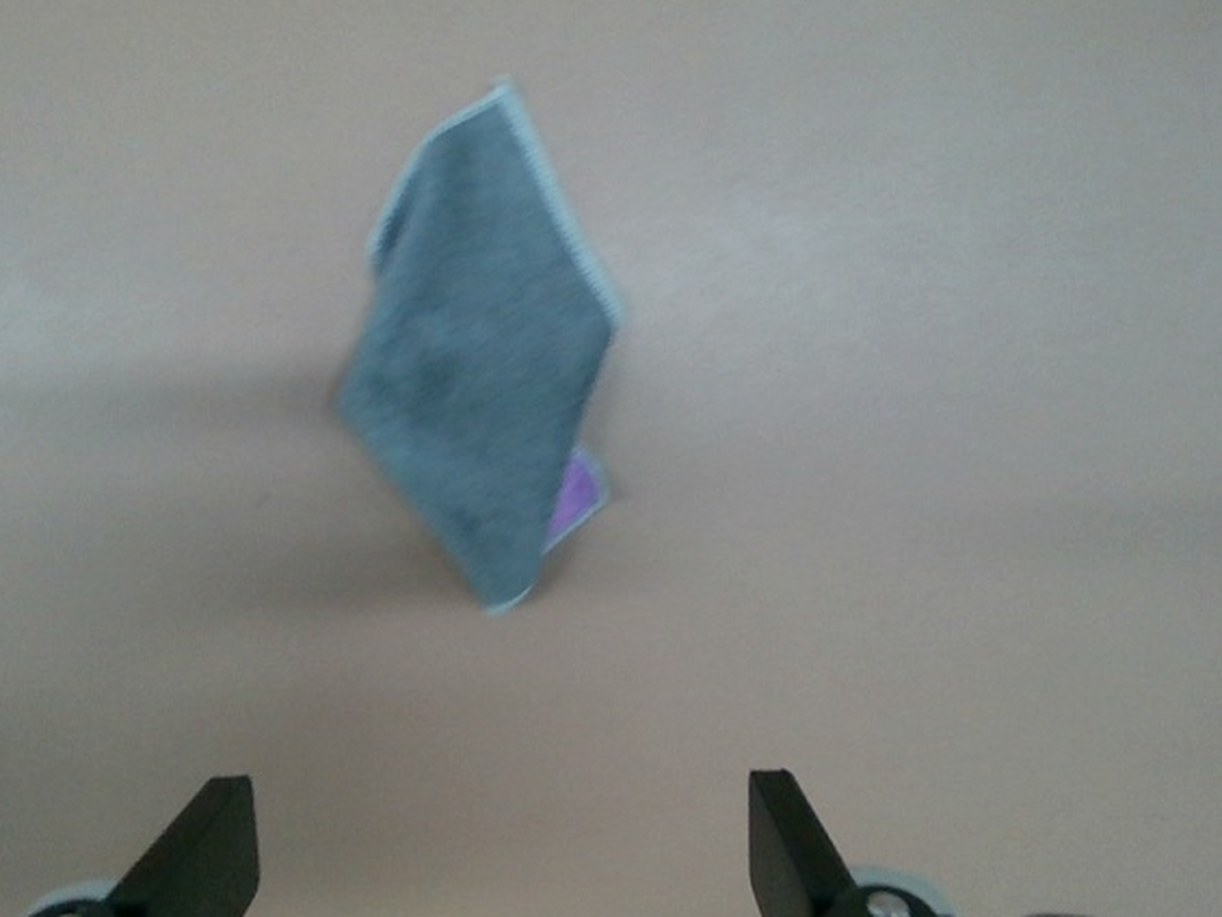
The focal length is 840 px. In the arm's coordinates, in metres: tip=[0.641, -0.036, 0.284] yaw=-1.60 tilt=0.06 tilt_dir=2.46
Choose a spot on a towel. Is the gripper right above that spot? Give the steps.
Towel: pixel (496, 312)
Going straight down, the gripper lands at: (553, 505)
Gap right in the image ≈ -0.029 m
Gap up in the image ≈ 0.099 m
Image right, in the arm's axes = (cos(yaw), sin(yaw)) = (cos(-1.60), sin(-1.60)) = (-0.029, -1.000)
Image up, in the arm's axes = (-sin(yaw), cos(yaw)) = (1.000, -0.029)
Move = gap right * image right + gap up * image up = -0.029 * (-0.029, -1.000) + 0.099 * (1.000, -0.029) = (0.100, 0.026) m
Goal = tip + move = (0.641, -0.036) + (0.100, 0.026) = (0.741, -0.010) m
Length of the move = sqrt(0.100^2 + 0.026^2) = 0.103 m
Lined up (within 0.02 m)? 0.103 >= 0.02, so no
